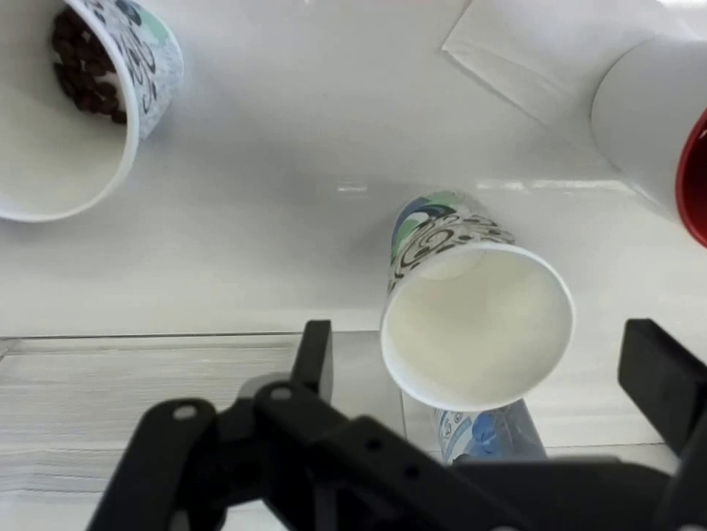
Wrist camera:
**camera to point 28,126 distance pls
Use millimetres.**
Approximately 249 mm

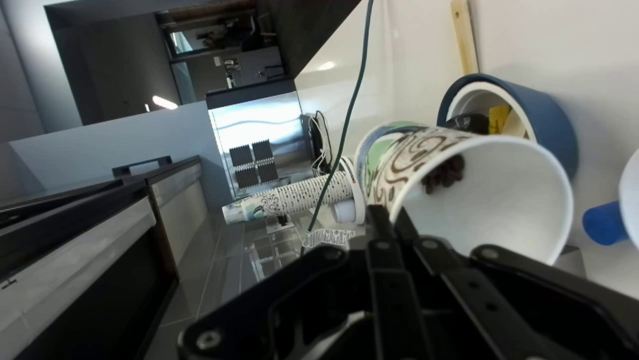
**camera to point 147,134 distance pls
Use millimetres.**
Approximately 2150 mm

